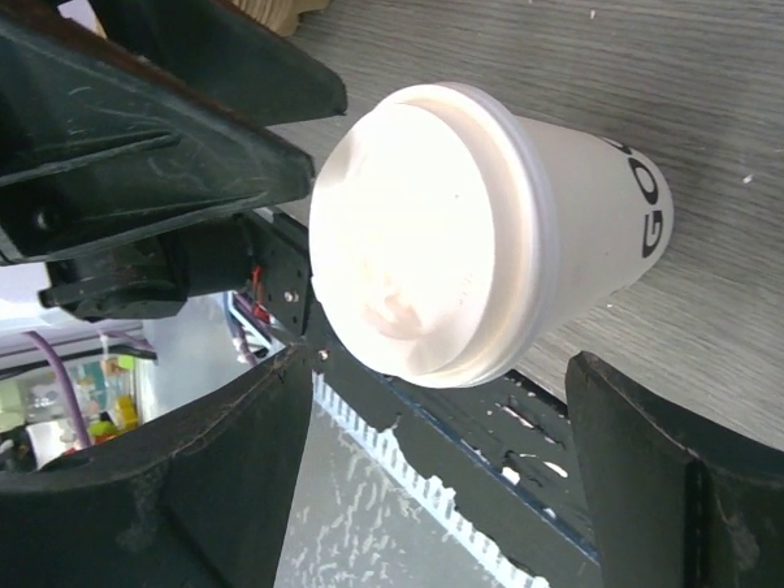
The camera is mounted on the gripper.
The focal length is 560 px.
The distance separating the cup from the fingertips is 4.2 cm.
